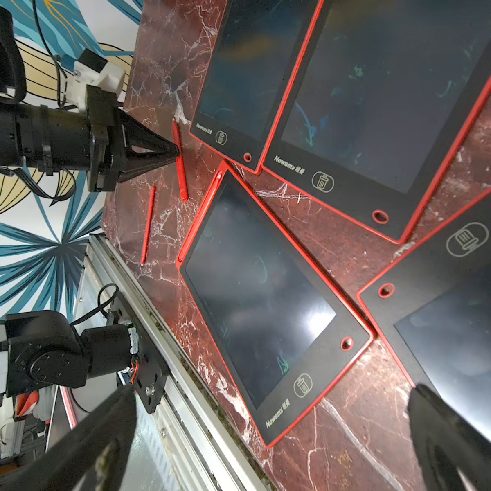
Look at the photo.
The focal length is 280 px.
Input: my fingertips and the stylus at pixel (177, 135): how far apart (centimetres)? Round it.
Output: 36
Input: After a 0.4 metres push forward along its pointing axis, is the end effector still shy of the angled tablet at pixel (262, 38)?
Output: No.
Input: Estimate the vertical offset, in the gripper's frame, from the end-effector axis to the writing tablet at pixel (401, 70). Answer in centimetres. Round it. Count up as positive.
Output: 10
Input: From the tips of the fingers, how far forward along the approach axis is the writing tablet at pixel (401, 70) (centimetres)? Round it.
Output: 15
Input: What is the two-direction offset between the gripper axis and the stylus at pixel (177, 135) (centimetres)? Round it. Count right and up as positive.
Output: -13, 4
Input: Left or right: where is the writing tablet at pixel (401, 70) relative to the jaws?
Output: right
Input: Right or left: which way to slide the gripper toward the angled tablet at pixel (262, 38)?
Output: left
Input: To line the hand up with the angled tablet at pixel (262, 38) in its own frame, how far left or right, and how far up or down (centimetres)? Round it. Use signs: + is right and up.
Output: -1, 13
